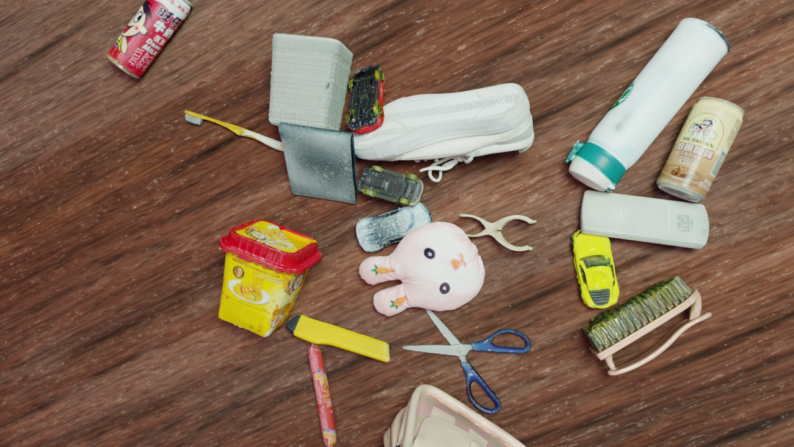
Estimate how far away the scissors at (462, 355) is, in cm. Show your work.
Opposite edges: (403, 347), (495, 394)
Actual size across the line of sight ≈ 13.7 cm
Size in pixels = √((495 − 403)² + (394 − 347)²) = 103 px
Focal length ≈ 570 px
Distance = focal length × actual size ÷ size in pixels = 570 × 13.7 ÷ 103 = 75.8 cm
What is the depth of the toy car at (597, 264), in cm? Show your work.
Opposite edges: (580, 230), (595, 308)
Actual size across the line of sight ≈ 10.1 cm
Size in pixels = √((595 − 580)² + (308 − 230)²) = 79 px
Distance = focal length × actual size ÷ size in pixels = 570 × 10.1 ÷ 79 = 72.9 cm
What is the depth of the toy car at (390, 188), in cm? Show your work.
Opposite edges: (359, 178), (422, 194)
Actual size across the line of sight ≈ 8.6 cm
Size in pixels = √((422 − 359)² + (194 − 178)²) = 65 px
Distance = focal length × actual size ÷ size in pixels = 570 × 8.6 ÷ 65 = 75.4 cm
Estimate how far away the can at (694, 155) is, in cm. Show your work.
Opposite edges: (725, 100), (676, 196)
Actual size across the line of sight ≈ 13.1 cm
Size in pixels = √((725 − 676)² + (196 − 100)²) = 108 px
Distance = focal length × actual size ÷ size in pixels = 570 × 13.1 ÷ 108 = 69.1 cm
